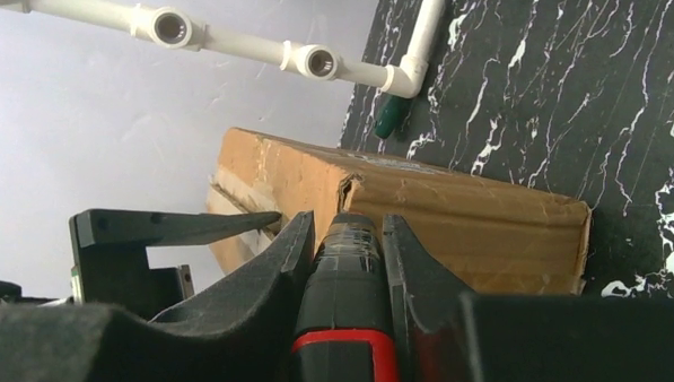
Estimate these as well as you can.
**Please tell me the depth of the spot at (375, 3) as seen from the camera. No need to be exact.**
Approx. 805 mm.

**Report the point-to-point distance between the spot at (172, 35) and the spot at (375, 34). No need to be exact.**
Approx. 381 mm.

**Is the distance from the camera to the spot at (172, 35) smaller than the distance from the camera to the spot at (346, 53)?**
Yes.

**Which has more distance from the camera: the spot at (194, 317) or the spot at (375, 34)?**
The spot at (375, 34).

